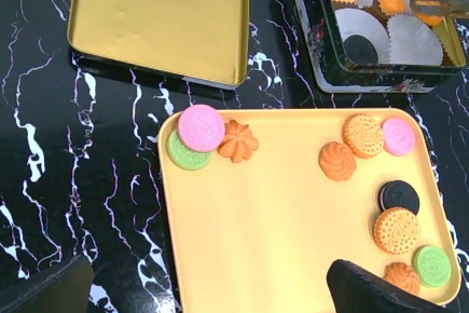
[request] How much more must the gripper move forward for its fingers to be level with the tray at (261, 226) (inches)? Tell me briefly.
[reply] Something like 6.8 in.
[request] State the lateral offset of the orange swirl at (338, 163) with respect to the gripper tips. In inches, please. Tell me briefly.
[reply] Around 4.9 in to the right.
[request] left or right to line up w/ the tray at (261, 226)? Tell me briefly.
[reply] Right!
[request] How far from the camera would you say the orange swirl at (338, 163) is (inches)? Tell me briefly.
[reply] Looks like 16.9 in.
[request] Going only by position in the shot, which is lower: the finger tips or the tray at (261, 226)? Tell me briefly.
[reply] The finger tips are lower in the shot.
